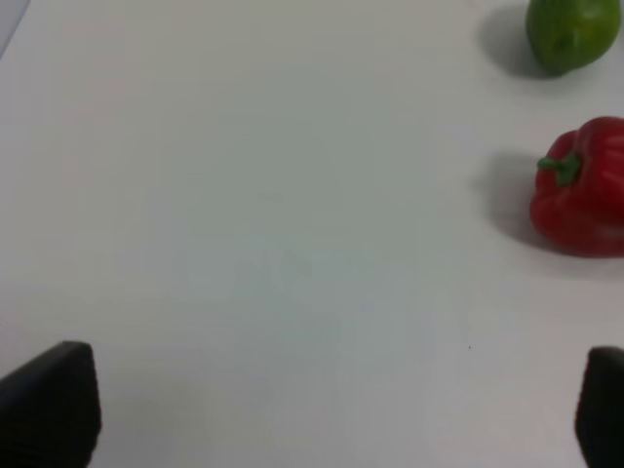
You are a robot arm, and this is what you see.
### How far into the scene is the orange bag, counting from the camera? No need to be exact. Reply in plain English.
I can't answer that: there isn't an orange bag in the photo.

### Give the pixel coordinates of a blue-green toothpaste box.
I don't see the blue-green toothpaste box anywhere in the frame.

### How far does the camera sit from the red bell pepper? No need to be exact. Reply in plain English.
The red bell pepper sits about 36 centimeters away.

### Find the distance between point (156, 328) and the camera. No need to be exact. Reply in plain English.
Around 38 centimeters.

